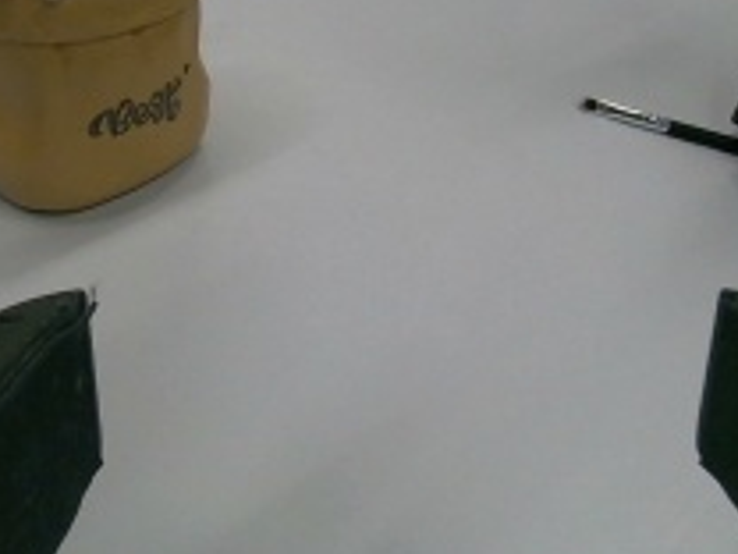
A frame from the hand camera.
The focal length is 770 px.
The segment joining the liner brush at 704,136 and the cup at 76,58 has a length of 24.5 cm.
Seen from the camera, the liner brush at 704,136 lies at a depth of 32.3 cm.
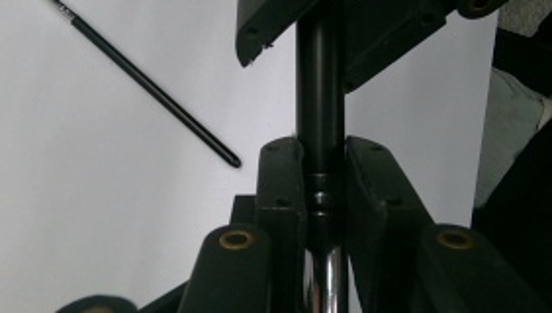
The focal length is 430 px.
The segment joining the slim round handle at 320,69 and the chrome ferrule at 323,306 has a length of 4.9 cm.
Seen from the camera, the chrome ferrule at 323,306 lies at a depth of 8.9 cm.
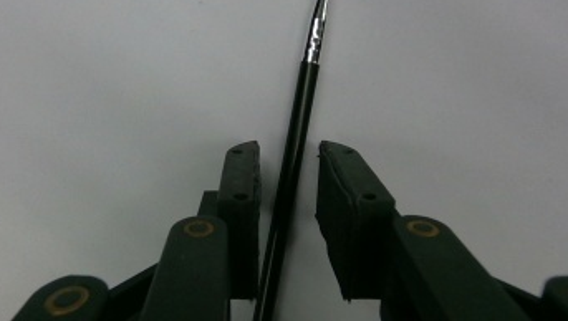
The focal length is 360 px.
The segment joining the spot at 237,245 and the liner brush at 298,131 has a length of 5.2 cm.
Seen from the camera, the spot at 449,201 lies at a depth of 11.9 cm.
